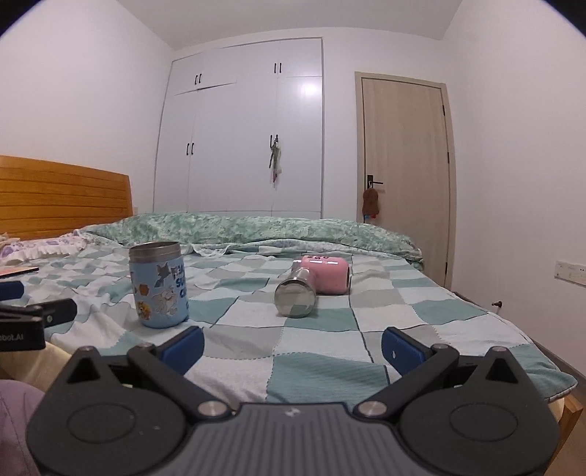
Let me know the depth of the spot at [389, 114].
2.082 m
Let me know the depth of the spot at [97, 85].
1.392 m
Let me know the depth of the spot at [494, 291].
1.537 m
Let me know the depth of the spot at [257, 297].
0.503 m
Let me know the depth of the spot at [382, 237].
1.152 m
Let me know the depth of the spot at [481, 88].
1.398 m
